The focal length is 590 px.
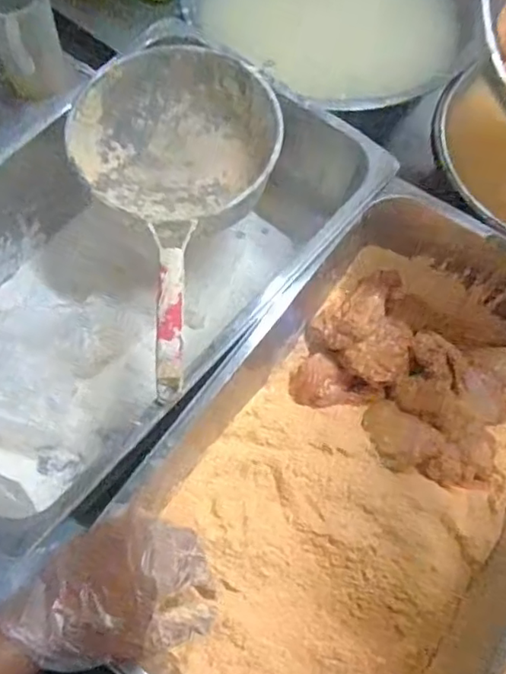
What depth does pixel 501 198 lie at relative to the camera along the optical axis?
746 mm

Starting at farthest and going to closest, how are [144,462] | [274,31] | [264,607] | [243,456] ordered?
1. [274,31]
2. [243,456]
3. [264,607]
4. [144,462]

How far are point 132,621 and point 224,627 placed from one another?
153mm

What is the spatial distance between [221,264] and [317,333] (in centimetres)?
15.6

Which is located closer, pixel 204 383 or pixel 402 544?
pixel 204 383

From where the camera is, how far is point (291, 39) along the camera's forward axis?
2.893ft

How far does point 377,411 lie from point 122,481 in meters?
0.296

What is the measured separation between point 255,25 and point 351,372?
0.531 meters

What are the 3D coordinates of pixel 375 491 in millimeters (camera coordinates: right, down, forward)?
(131, 165, 622)

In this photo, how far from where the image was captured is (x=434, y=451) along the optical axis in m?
0.622

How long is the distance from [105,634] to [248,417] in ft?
0.943

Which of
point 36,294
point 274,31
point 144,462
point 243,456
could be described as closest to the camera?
point 144,462

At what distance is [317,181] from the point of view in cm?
72.9

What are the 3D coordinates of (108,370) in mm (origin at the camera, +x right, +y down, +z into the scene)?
(-169, 39, 675)

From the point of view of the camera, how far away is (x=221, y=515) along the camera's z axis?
0.577 metres

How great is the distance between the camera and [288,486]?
607mm

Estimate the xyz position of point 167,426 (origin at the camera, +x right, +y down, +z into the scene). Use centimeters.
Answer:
(-7.6, 7.9, 50.7)

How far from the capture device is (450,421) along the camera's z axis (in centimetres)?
63.2

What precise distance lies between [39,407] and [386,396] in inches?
15.16

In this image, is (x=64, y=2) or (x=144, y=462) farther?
(x=64, y=2)

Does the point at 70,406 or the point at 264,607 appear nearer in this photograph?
the point at 264,607

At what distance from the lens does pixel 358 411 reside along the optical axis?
655 millimetres

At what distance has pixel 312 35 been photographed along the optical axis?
880 mm
